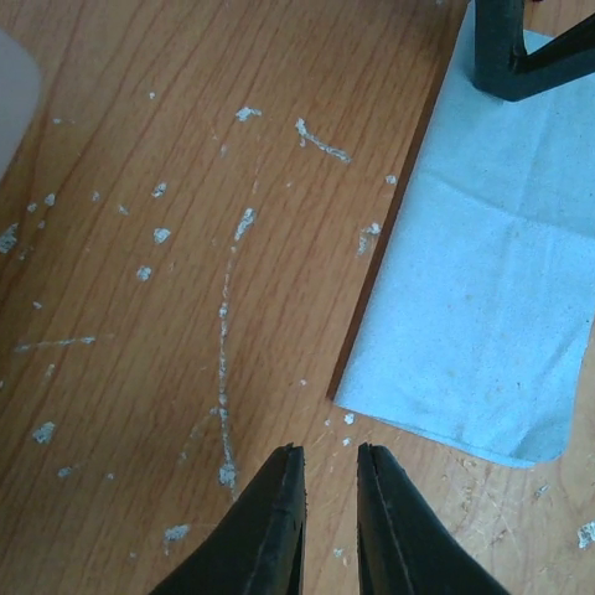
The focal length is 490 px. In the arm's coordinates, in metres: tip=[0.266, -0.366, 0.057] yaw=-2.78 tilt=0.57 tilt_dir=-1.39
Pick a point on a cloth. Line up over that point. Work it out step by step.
Cloth: at (467, 353)
Spot straight below the gripper: (314, 440)
Gap right in the image ≈ 0.047 m
Gap up in the image ≈ 0.025 m
Image right, in the arm's axes = (cos(yaw), sin(yaw)) = (cos(-2.78), sin(-2.78)) = (-0.935, -0.354)
Image up, in the arm's axes = (-sin(yaw), cos(yaw)) = (0.354, -0.935)
Move = gap right × image right + gap up × image up = 0.047 × (-0.935, -0.354) + 0.025 × (0.354, -0.935) = (-0.035, -0.040) m
Target = tip + move = (0.266, -0.366) + (-0.035, -0.040) = (0.231, -0.406) m
Distance to move = √((-0.035)² + (-0.040)²) = 0.053 m
Lined up before moving (within 0.02 m)? 0.053 ≥ 0.02, so no
